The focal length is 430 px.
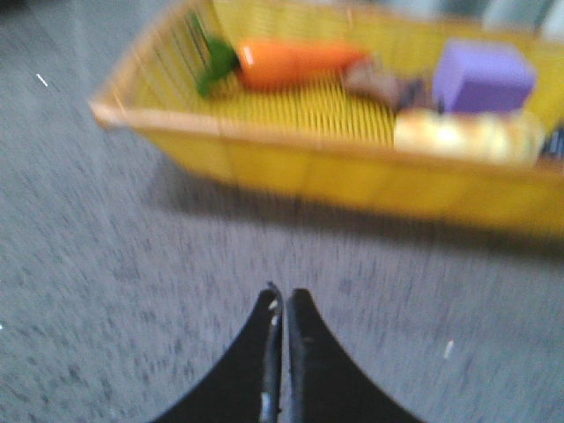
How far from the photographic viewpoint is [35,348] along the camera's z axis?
180 mm

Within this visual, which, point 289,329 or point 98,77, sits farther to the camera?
point 98,77

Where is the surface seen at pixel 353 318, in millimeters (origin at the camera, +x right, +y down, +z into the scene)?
(34, 57, 213)

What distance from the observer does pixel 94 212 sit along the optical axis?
0.245 m

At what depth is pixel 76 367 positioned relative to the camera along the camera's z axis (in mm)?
176

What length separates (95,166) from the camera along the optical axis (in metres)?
0.277

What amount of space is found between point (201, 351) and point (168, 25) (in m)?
0.242

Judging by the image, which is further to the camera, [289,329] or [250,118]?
[250,118]

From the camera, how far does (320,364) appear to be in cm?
7.7

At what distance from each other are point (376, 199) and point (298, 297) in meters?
0.163

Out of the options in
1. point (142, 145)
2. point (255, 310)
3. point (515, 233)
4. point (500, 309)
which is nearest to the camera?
point (255, 310)

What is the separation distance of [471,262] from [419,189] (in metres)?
0.059

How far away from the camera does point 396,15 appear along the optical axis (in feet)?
1.384

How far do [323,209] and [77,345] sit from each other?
6.12 inches

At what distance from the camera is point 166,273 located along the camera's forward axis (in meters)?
0.219

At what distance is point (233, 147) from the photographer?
220 mm

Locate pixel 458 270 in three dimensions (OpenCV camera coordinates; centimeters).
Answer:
(9.9, 3.9, 24.8)

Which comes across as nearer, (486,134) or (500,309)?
(500,309)

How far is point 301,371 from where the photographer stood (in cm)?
7.8

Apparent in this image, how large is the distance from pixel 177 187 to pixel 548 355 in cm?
22.1

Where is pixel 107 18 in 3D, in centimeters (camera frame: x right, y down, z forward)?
(-20.3, -20.9, 49.4)

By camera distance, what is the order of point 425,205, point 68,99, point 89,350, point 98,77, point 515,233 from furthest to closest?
point 98,77 > point 68,99 > point 515,233 > point 425,205 > point 89,350

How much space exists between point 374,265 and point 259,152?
9.1 centimetres
